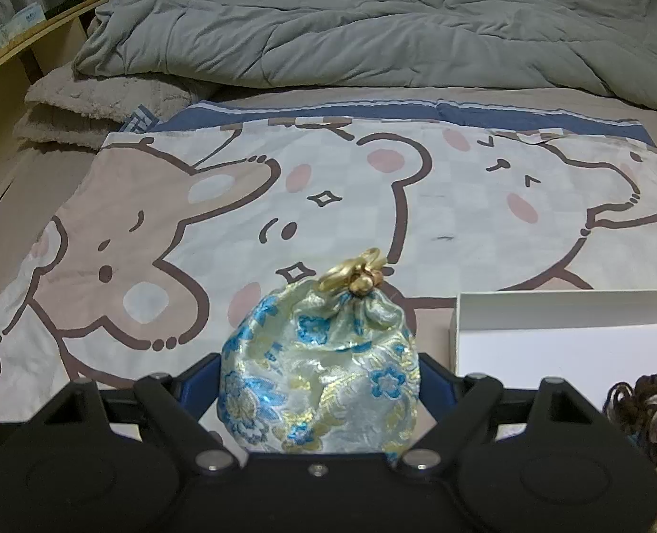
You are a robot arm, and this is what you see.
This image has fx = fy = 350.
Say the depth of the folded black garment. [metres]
I can't find the folded black garment in this picture.
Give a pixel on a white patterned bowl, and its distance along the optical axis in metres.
I can't see the white patterned bowl here.
Locate the rumpled grey duvet with one point.
[361, 23]
At what distance from the camera does the white box appear, in metres?
Its depth is about 0.242 m.
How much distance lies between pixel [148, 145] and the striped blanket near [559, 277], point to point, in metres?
I can't tell, because I don't see any striped blanket.
How far from the camera would you say the blue-and-gold brocade drawstring pouch is, in metres?
0.120 m from the camera.
Camera-to-pixel [370, 125] range, in metres?
0.447 m or so.
